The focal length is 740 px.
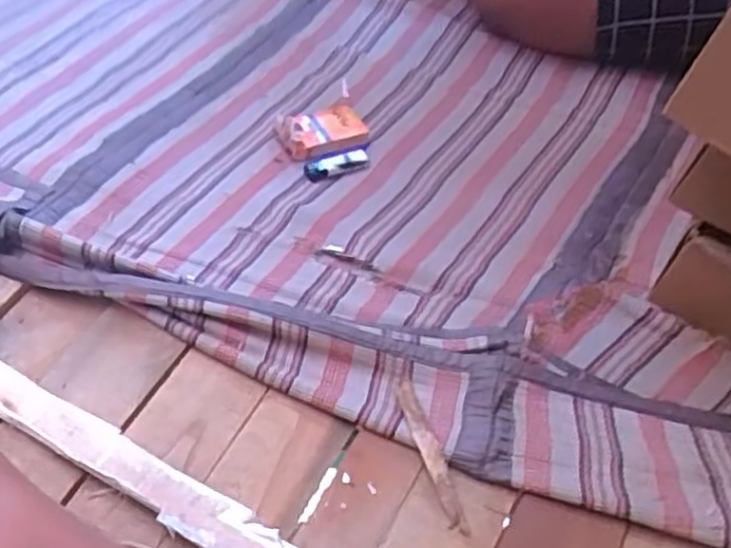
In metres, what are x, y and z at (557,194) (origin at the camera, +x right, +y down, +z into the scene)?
(0.208, -0.081, 0.962)

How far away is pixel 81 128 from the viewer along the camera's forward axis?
0.893m

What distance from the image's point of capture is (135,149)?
0.852 metres

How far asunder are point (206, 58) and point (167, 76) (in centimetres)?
6.6

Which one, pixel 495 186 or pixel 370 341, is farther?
pixel 495 186

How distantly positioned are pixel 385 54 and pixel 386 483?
0.640 m

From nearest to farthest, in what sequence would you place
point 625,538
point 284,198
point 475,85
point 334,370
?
point 625,538 < point 334,370 < point 284,198 < point 475,85

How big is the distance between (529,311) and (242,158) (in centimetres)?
36.1

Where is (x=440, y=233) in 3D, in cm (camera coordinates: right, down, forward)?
(7.3, -3.7, 87.0)

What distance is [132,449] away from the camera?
0.583 meters

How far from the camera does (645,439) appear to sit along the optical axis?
68.9 cm

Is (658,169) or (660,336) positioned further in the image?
(658,169)

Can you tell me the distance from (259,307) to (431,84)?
479mm

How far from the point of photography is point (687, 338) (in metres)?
0.805

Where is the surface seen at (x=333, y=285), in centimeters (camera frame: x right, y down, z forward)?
(-3.8, 1.5, 78.4)

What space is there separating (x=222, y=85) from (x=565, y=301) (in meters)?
0.485

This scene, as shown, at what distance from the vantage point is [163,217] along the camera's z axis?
2.610 ft

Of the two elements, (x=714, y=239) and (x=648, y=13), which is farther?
(x=648, y=13)

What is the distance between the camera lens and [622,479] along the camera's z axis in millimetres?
662

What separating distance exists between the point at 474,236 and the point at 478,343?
173 millimetres

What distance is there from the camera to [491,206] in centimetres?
91.8

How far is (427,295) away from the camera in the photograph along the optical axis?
79.6cm

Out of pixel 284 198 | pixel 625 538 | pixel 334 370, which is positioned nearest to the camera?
pixel 625 538
